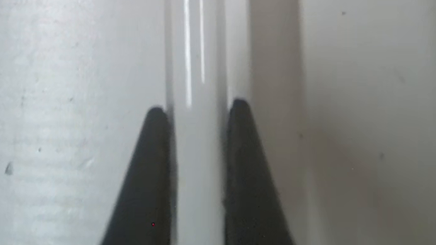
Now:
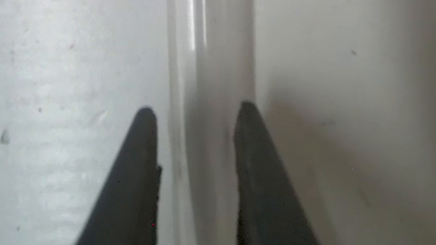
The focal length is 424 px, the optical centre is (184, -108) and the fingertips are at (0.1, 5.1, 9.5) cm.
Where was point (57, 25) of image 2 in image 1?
[62, 80]
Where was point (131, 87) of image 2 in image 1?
[115, 140]
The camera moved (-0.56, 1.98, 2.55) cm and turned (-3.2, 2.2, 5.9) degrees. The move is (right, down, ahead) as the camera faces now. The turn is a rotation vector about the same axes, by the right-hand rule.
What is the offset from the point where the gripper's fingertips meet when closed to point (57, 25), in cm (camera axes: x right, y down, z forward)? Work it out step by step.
Same point in image 1: (62, 80)
Lens distortion: small, but non-square pixels can throw off triangulation
Depth ≈ 11.2 cm
Right of the camera ≈ -3.4 cm
Down from the camera ≈ 3.3 cm
Offset = (right, down, depth) - fingertips = (-3.4, 3.3, 11.2) - (0.1, 5.1, 9.5) = (-3.5, -1.8, 1.7) cm
Between the fingers? no
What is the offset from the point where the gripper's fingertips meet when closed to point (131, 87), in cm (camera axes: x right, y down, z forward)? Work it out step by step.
Same point in image 1: (115, 140)
Lens distortion: small, but non-square pixels can throw off triangulation
Depth ≈ 10.9 cm
Right of the camera ≈ -1.4 cm
Down from the camera ≈ 4.7 cm
Offset = (right, down, depth) - fingertips = (-1.4, 4.7, 10.9) - (0.1, 5.1, 9.5) = (-1.5, -0.4, 1.4) cm
Between the fingers? maybe
